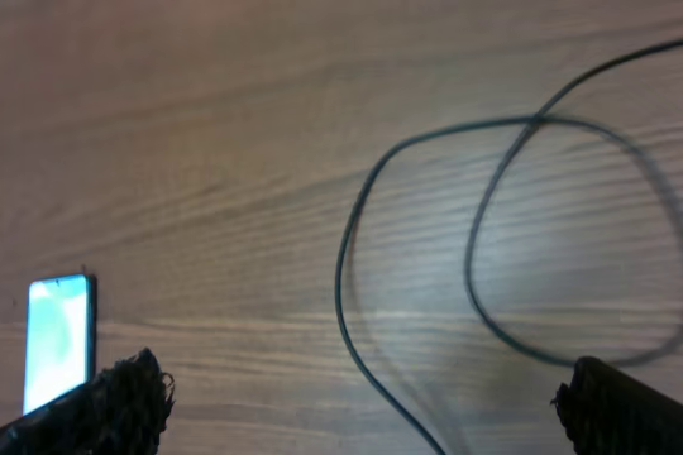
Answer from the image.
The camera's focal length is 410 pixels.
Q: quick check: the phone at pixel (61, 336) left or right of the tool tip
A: left
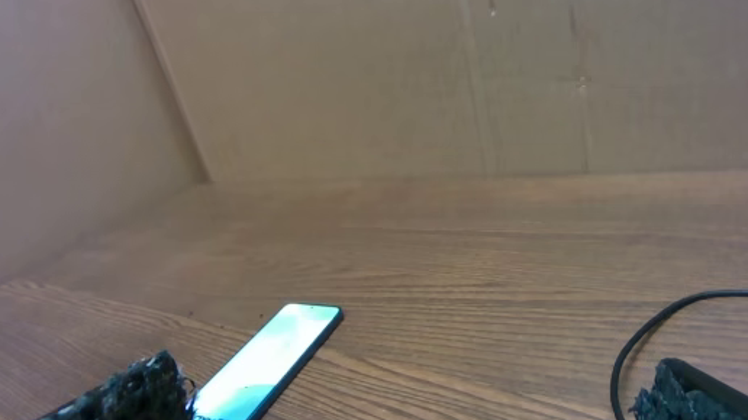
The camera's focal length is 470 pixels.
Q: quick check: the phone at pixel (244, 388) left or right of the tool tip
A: left
